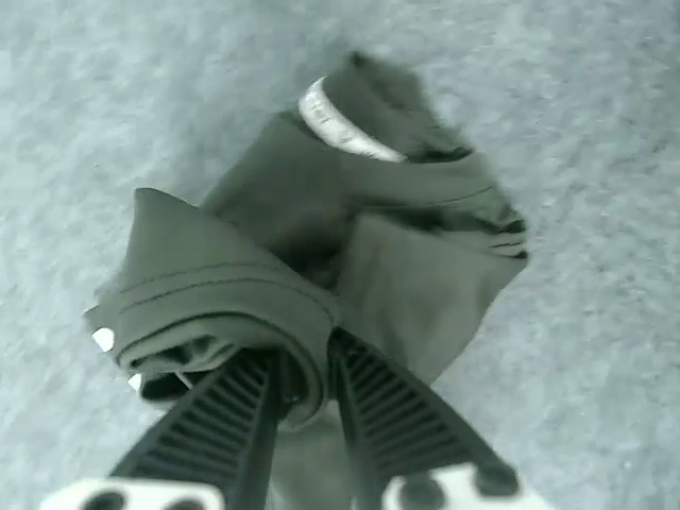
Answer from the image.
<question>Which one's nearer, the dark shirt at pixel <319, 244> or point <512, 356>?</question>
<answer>the dark shirt at pixel <319, 244></answer>
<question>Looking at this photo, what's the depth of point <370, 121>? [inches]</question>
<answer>around 6.5 inches</answer>
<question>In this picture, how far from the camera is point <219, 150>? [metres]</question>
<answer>around 0.204 metres</answer>
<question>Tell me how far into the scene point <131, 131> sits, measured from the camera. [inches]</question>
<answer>around 8.0 inches</answer>
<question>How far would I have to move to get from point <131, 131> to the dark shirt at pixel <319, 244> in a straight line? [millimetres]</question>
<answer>around 100 millimetres</answer>
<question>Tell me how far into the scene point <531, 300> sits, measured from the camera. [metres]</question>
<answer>around 0.190 metres</answer>
